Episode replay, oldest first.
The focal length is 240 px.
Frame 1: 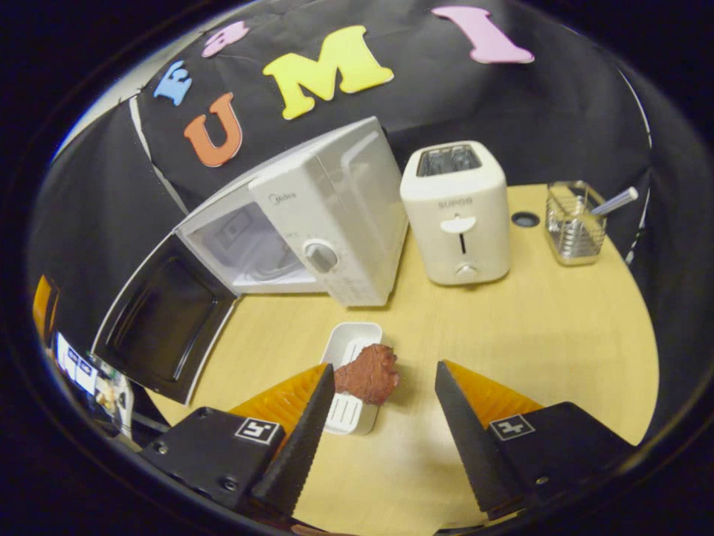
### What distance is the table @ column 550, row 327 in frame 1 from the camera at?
The depth is 0.206 meters.

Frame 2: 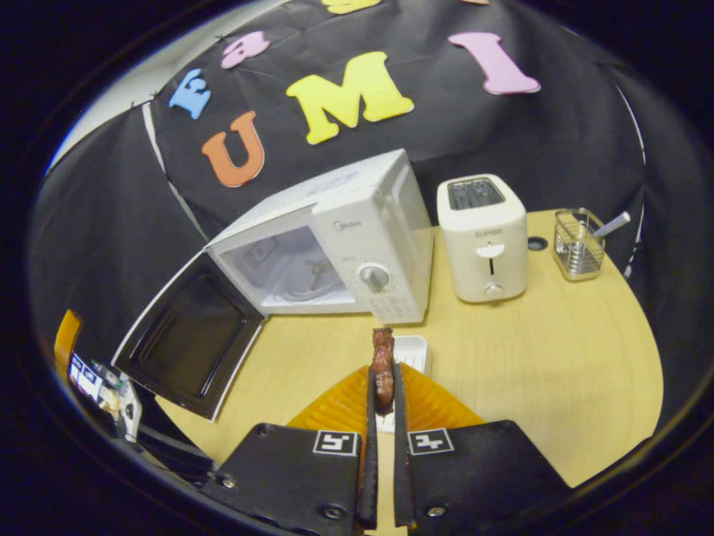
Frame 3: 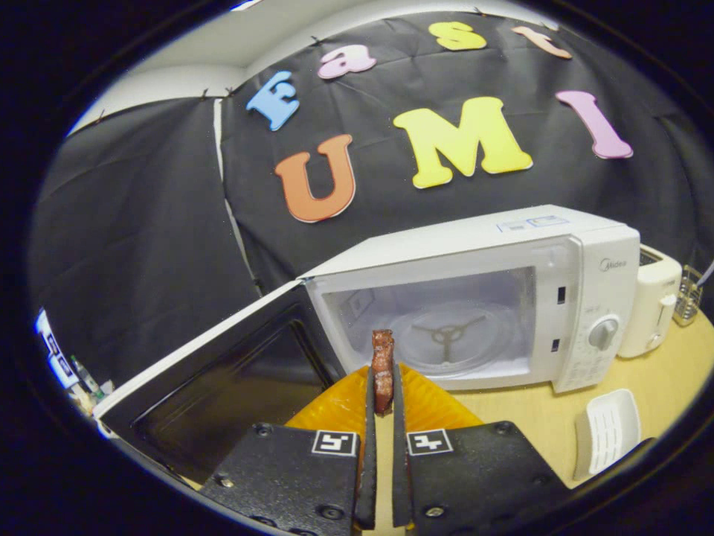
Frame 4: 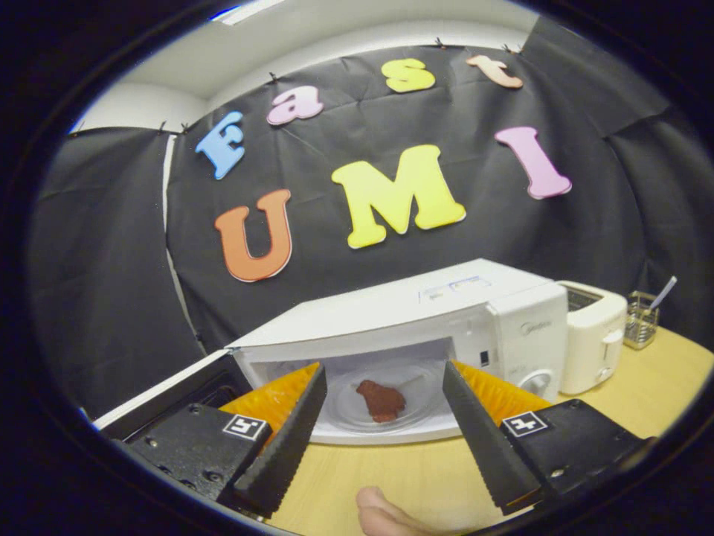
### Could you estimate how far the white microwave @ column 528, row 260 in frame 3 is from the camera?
Around 0.202 meters.

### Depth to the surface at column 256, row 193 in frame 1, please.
The camera is 0.233 meters from the surface at column 256, row 193 in frame 1.

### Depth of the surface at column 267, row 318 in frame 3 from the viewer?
Close to 0.255 meters.

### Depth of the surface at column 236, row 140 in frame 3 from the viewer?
The depth is 0.842 meters.

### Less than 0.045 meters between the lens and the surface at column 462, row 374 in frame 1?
no

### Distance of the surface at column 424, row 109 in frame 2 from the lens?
0.477 meters.

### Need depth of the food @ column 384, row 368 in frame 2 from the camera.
I'd say 0.125 meters.

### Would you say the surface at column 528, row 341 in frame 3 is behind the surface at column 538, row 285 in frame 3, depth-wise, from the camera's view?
yes

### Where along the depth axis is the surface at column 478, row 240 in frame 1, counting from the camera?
Roughly 0.239 meters from the viewpoint.

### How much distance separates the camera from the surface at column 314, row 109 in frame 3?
0.682 meters from the camera.

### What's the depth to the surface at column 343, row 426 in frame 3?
The surface at column 343, row 426 in frame 3 sits about 0.074 meters away.

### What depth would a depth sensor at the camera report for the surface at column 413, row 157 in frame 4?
About 0.654 meters from the camera.

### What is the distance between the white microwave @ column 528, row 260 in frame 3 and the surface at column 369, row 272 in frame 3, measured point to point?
I'd say 0.186 meters.

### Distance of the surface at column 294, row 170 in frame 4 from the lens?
0.736 meters.

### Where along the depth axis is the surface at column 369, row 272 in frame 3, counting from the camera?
Estimated at 0.290 meters.

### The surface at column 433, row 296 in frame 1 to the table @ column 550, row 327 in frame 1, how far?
I'd say 0.172 meters.

